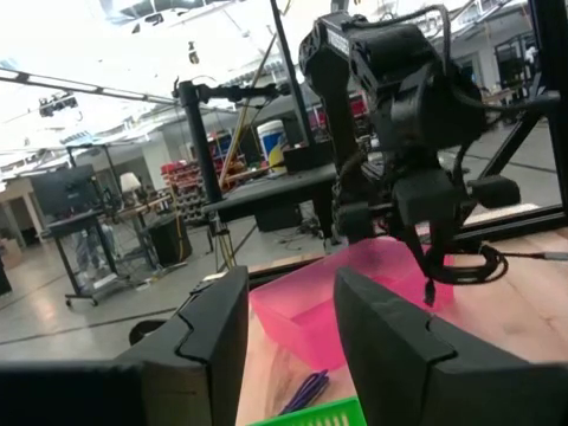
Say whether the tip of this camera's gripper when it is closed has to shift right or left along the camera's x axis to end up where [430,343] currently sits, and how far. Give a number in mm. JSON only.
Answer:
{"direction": "right", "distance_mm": 22}

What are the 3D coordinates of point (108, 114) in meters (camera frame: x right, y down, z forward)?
(-2.133, -1.197, 4.500)

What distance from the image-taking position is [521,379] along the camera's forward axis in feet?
0.141

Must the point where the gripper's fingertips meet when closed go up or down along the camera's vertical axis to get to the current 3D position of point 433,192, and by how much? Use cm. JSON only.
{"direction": "up", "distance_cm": 4.0}

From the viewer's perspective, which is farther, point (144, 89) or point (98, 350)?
point (144, 89)

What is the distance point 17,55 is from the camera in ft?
11.349

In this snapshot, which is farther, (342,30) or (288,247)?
(288,247)

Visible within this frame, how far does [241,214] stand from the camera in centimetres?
114.2

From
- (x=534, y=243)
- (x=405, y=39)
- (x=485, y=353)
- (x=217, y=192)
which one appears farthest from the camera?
(x=217, y=192)

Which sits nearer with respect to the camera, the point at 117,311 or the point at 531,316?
the point at 531,316

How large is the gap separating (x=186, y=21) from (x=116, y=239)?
254.6 cm

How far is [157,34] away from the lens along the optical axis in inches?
165.38

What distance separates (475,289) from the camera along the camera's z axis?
0.556m

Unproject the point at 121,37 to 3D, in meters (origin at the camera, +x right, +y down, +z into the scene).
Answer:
(-1.777, -1.916, 4.055)

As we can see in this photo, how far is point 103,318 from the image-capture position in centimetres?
286.7

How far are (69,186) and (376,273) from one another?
3.486m

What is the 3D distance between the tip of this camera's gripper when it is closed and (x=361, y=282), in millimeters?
22

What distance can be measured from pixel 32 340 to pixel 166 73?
311.1 centimetres

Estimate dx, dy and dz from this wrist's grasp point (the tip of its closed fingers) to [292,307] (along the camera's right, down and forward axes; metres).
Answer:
(0.010, 0.129, 0.499)

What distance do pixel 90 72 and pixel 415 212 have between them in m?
4.560

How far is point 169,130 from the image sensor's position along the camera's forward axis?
181.26 inches

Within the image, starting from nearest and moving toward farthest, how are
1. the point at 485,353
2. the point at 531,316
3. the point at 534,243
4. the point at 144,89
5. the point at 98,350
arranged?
the point at 485,353 → the point at 531,316 → the point at 534,243 → the point at 98,350 → the point at 144,89

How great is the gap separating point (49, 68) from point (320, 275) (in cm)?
425.7

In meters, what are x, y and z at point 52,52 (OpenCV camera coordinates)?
(-2.317, -1.607, 3.667)

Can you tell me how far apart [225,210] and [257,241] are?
2429 millimetres

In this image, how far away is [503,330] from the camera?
44.9cm

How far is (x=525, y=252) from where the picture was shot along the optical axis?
0.618 meters
